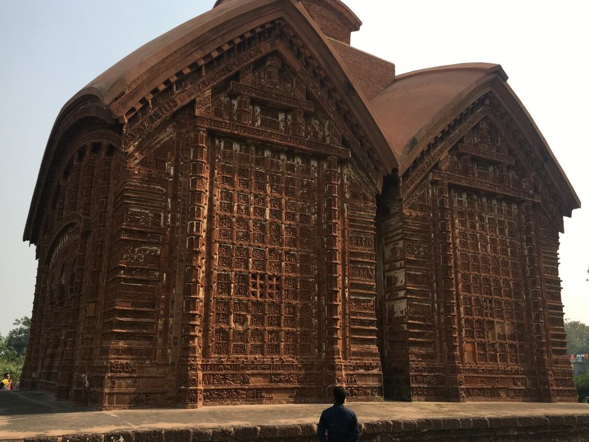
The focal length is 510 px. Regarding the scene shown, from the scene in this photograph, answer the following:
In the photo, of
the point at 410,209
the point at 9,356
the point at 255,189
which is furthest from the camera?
the point at 9,356

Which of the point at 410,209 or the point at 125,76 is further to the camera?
the point at 410,209

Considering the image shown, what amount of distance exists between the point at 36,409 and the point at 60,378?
172 centimetres

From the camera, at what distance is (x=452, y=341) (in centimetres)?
1136

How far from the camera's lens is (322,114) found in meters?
11.2

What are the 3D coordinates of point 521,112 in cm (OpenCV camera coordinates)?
(601, -286, 1379)

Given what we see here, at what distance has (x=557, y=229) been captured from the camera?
1436cm

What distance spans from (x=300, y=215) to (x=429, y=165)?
153 inches

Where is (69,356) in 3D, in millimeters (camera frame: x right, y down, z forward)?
(-4158, 2514, 9407)

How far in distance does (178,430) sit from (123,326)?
284 cm

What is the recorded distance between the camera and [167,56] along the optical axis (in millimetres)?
9156

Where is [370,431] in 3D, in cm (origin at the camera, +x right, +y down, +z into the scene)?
(103, 284, 693)

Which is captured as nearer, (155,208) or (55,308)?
(155,208)

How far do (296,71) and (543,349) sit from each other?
8908mm

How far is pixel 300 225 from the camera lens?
10.3 m

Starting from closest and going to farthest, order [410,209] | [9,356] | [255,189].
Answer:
[255,189], [410,209], [9,356]

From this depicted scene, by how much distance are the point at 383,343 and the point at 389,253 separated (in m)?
2.03

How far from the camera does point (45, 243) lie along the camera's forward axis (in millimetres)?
14525

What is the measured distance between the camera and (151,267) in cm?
858

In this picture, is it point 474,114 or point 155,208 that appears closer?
point 155,208

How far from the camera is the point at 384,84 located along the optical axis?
16924 millimetres

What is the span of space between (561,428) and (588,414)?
860 mm

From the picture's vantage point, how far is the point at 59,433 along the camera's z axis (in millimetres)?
5323
